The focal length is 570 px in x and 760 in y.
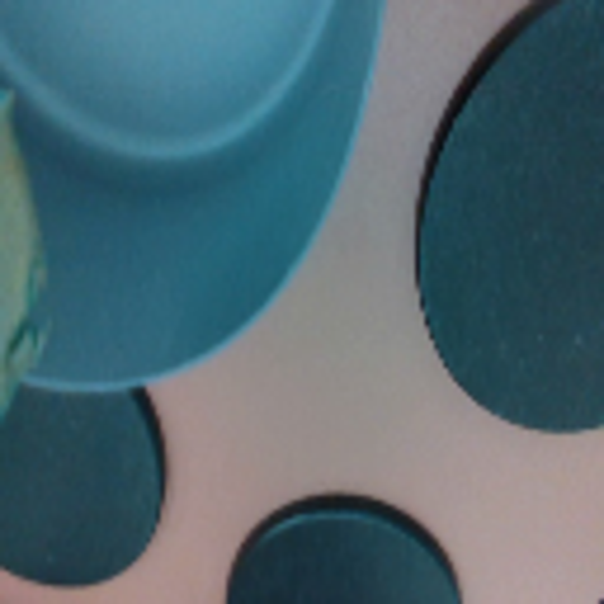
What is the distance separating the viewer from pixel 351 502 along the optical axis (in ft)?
0.54

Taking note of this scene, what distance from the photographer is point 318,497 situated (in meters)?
0.17

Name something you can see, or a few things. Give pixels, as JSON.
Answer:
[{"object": "round bluish vessel", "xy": [191, 191]}]
